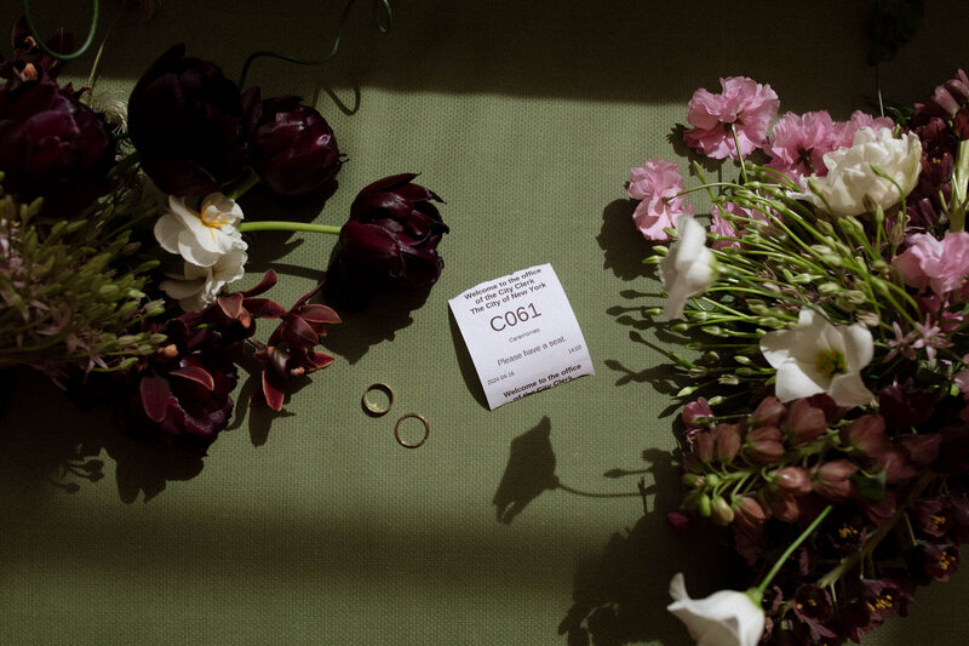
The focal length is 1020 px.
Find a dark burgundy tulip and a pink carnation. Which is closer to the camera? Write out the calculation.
Dark burgundy tulip: at (188, 125), depth ≈ 49.2 cm
Pink carnation: at (727, 113), depth ≈ 59.6 cm
Depths: 49.2 < 59.6
Closer to the camera: dark burgundy tulip
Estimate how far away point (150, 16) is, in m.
0.608
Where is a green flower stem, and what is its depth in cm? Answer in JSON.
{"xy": [287, 227], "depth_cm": 56.4}
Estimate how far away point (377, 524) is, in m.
0.572
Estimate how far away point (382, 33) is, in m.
0.622
